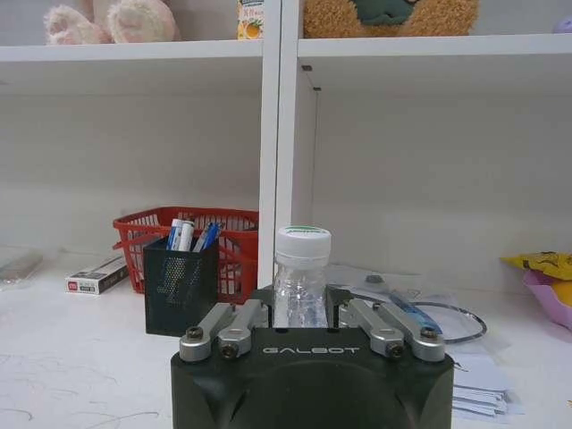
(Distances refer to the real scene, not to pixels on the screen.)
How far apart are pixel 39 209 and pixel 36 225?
3.9cm

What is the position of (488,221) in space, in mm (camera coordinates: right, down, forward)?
(347, 7, 587)

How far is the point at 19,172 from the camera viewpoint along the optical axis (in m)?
0.742

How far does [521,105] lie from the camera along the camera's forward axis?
1.796 feet

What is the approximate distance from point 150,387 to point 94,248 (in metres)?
0.497

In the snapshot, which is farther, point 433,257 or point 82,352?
point 433,257

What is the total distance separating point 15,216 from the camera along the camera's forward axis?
2.501ft

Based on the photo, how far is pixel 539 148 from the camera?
0.554 m

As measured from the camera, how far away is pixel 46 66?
453mm

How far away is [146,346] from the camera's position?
0.403 m

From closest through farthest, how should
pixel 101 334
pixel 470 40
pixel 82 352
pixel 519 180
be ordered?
pixel 470 40, pixel 82 352, pixel 101 334, pixel 519 180

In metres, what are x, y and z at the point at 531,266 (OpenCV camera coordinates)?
(0.367, 0.073, 0.513)

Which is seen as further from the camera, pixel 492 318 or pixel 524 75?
pixel 492 318

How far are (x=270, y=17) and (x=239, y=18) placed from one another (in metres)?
0.070

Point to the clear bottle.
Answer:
(301, 277)

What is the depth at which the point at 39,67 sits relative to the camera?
0.460 metres

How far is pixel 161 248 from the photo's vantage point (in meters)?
0.412

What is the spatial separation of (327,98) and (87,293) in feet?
1.652
